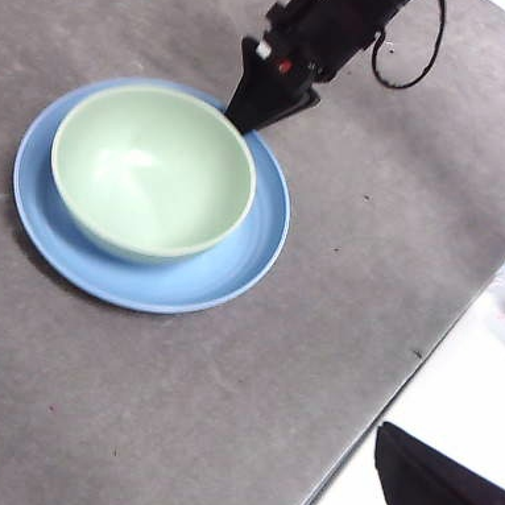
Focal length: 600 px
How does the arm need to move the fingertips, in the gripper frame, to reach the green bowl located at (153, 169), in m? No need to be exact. 0.02 metres to the left, then 0.00 metres up, then 0.38 metres forward
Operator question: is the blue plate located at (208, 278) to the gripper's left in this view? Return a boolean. False
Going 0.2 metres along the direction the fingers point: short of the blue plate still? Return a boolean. True
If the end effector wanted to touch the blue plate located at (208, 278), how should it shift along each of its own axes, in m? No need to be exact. 0.02 metres to the right, then 0.07 metres down, then 0.31 metres forward
